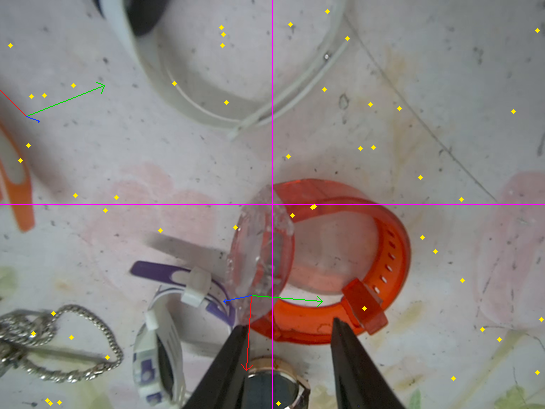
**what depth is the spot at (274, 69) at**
about 8.4 centimeters

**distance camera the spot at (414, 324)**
about 13.3 centimeters

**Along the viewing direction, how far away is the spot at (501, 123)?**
about 9.0 centimeters

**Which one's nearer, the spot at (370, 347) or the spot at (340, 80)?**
the spot at (340, 80)

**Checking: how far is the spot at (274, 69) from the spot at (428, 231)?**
about 9.7 centimeters

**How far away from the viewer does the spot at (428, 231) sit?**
about 10.9 centimeters

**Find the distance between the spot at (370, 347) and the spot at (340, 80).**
about 13.8 centimeters

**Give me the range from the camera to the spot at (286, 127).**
about 9.1 centimeters

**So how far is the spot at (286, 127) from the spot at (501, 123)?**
about 8.8 centimeters

